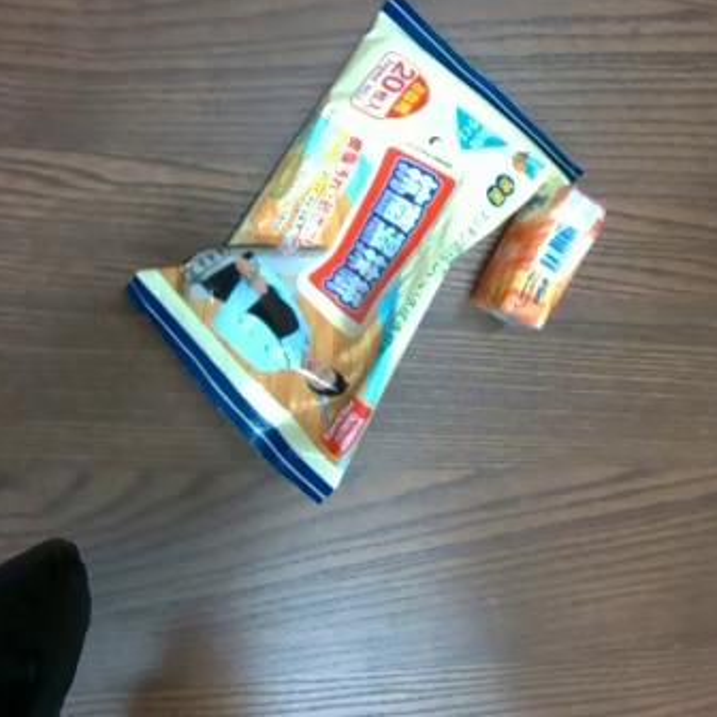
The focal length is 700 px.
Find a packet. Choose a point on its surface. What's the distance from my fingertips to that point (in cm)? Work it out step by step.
Where the fingertips would meet: pixel (430, 580), depth ≈ 9.5 cm
Packet: pixel (287, 312), depth ≈ 32.8 cm
Ahead = object depth - fingertip depth = 32.8 - 9.5 = 23.3 cm
Right of the fingertips ≈ -7.0 cm
Down from the fingertips ≈ -4.4 cm
Distance = √(ahead² + right² + down²) = √(23.3² + (-7.0)² + (-4.4)²) = 24.7 cm
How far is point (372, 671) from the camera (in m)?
0.40
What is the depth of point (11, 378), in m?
0.34
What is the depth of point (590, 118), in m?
0.41
